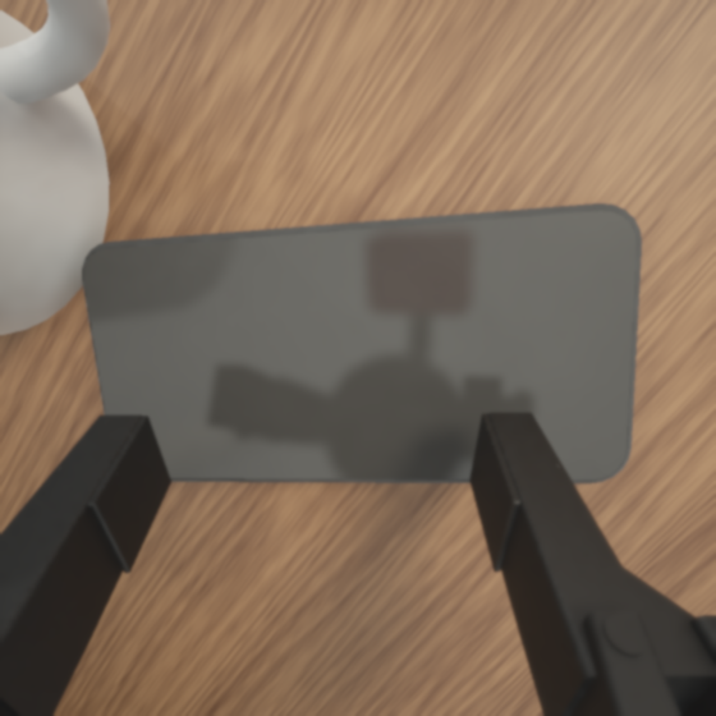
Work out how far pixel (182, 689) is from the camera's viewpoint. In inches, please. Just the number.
5.9
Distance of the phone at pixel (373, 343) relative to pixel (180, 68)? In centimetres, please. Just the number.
8.7
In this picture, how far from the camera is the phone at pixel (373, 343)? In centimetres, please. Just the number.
11.2
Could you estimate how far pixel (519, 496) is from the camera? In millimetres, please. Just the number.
75
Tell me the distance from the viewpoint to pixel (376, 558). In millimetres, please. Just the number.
132
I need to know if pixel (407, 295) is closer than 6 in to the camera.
Yep.
